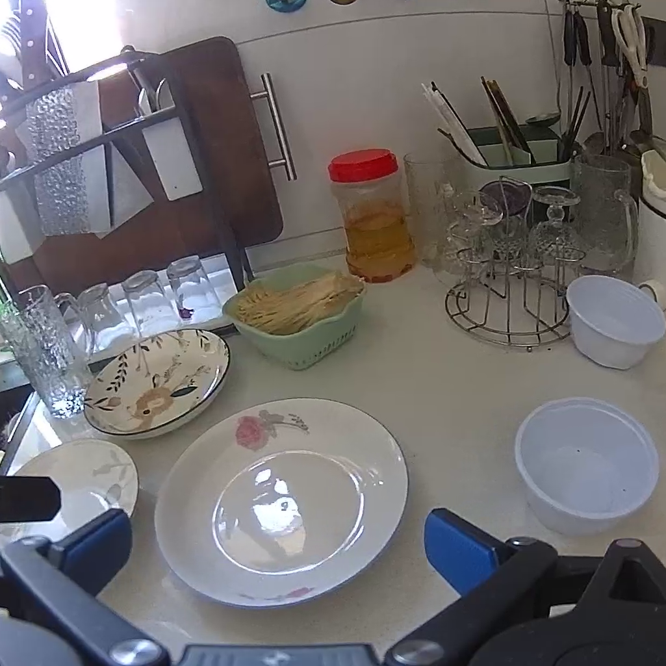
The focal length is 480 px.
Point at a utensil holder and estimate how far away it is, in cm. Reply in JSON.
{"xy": [511, 151], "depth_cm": 53.3}
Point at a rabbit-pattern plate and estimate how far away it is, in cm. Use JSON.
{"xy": [157, 383], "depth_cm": 55.9}
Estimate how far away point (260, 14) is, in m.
0.48
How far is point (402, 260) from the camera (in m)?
0.62
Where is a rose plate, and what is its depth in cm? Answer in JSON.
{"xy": [281, 499], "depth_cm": 38.9}
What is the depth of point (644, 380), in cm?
37.7
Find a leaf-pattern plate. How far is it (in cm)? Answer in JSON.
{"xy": [82, 484], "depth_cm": 46.0}
